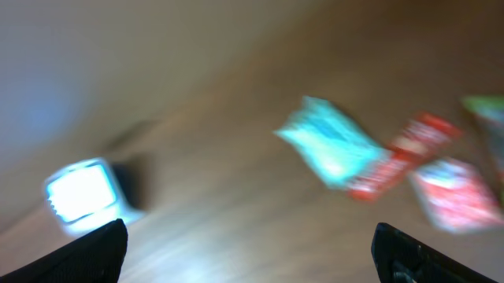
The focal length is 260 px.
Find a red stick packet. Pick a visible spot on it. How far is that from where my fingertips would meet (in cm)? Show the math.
Where the fingertips would meet: pixel (249, 234), depth ~ 9.5 cm
Red stick packet: pixel (429, 133), depth ~ 34.2 cm
Ahead = object depth - fingertip depth = 34.2 - 9.5 = 24.7 cm
Right of the fingertips ~ 24.3 cm
Down from the fingertips ~ -4.5 cm
Distance = sqrt(ahead**2 + right**2 + down**2) = sqrt(24.7**2 + 24.3**2 + (-4.5)**2) = 34.9 cm
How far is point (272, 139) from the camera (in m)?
0.42
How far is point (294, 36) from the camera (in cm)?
45.3
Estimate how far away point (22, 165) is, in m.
0.45
